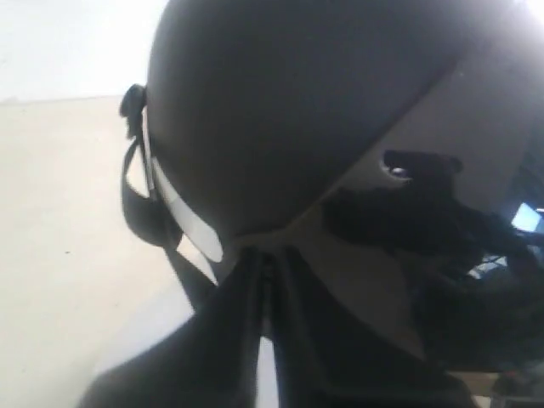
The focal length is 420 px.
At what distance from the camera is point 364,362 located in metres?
0.062

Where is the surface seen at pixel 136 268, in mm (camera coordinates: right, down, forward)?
(-151, 94, 472)

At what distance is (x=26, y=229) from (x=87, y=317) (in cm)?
12.5

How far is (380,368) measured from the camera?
0.059m

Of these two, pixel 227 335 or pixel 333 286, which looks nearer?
pixel 227 335

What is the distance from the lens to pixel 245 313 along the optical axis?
80 millimetres

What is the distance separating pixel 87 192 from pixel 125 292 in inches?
6.17

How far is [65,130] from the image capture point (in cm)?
60.4

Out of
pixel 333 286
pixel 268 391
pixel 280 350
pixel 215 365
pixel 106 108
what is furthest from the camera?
pixel 106 108

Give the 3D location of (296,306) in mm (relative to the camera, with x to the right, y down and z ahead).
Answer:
(5, 24, 83)

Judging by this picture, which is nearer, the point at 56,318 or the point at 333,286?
the point at 333,286

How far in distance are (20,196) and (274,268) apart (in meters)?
0.469

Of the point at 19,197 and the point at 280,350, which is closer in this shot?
the point at 280,350

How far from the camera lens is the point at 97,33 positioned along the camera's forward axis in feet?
1.992

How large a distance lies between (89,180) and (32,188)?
6.7 cm

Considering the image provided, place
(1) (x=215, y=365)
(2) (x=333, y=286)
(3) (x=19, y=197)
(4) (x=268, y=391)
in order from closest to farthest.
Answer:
(1) (x=215, y=365), (2) (x=333, y=286), (4) (x=268, y=391), (3) (x=19, y=197)

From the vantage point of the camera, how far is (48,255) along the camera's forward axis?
1.441 ft

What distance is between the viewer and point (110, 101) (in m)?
0.709

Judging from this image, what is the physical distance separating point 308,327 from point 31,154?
0.565m

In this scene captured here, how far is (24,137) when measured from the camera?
55.8 centimetres

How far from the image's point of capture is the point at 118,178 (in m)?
0.573

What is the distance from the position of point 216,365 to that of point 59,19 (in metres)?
0.611

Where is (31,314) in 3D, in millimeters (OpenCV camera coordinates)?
(-218, 118, 387)
